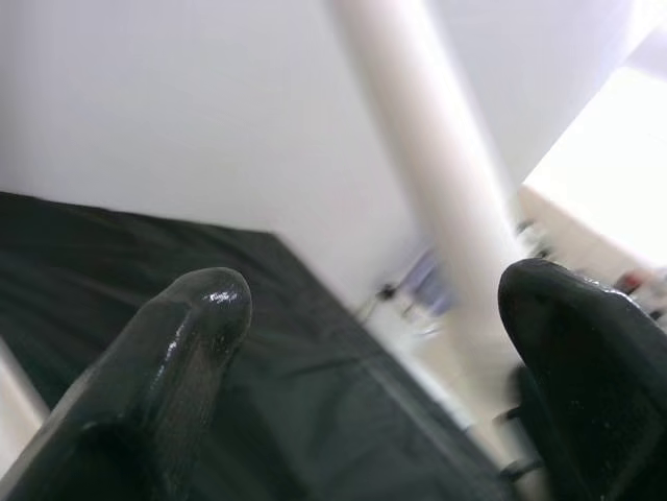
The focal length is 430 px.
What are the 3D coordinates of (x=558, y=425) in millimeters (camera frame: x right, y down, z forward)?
(39, 32, 77)

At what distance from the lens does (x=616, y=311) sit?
7.0cm

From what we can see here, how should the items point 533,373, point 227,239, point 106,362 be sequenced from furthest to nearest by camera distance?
point 227,239 > point 533,373 > point 106,362

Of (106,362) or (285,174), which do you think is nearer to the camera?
(106,362)

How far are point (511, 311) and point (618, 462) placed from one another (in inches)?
1.38

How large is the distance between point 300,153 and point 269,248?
185 millimetres

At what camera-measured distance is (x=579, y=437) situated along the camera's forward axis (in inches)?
2.80

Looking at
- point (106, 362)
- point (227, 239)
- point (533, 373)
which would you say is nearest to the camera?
point (106, 362)

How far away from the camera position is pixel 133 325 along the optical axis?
0.069 meters

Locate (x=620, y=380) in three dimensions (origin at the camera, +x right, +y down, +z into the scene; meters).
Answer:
(0.042, 0.020, 0.064)

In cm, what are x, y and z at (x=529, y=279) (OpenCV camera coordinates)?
(3.9, 0.7, 8.9)

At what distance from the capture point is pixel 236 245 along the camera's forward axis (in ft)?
2.465

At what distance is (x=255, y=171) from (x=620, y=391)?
2.344ft

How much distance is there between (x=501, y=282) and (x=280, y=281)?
666 millimetres

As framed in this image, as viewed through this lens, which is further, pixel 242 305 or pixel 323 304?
pixel 323 304

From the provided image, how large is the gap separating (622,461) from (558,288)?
30 millimetres

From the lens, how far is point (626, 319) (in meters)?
0.068

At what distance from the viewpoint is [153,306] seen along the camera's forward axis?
74 mm

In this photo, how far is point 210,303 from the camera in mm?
80

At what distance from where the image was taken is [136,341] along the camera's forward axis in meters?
0.065

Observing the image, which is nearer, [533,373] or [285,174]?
[533,373]

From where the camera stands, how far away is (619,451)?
2.49 inches
